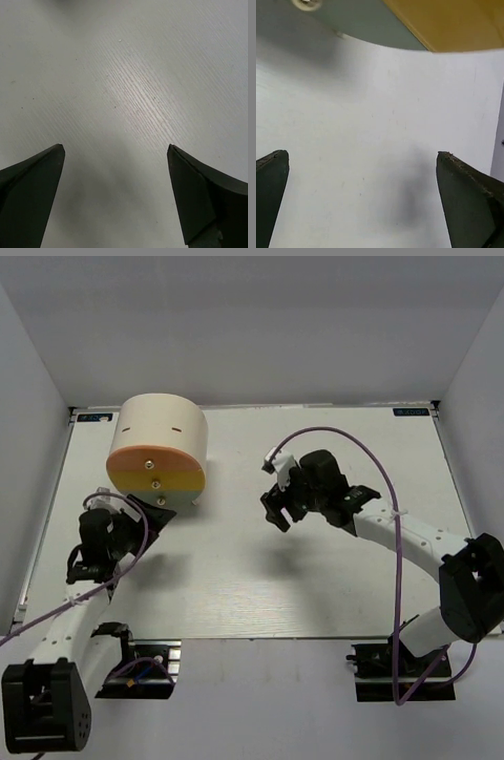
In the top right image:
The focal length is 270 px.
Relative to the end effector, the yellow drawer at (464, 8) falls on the right.
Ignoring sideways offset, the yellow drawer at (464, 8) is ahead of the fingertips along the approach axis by 2.7in.
